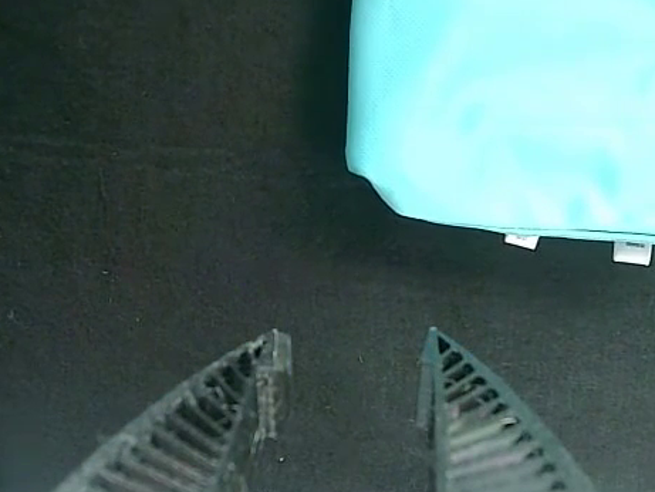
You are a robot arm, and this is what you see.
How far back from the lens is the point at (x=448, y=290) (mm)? about 289mm
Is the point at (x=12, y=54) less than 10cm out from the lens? no
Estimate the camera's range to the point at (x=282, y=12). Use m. about 0.279m
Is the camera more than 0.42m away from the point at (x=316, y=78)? no
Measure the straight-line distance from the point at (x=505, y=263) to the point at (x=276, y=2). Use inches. about 6.0in
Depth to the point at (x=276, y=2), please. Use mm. about 278mm
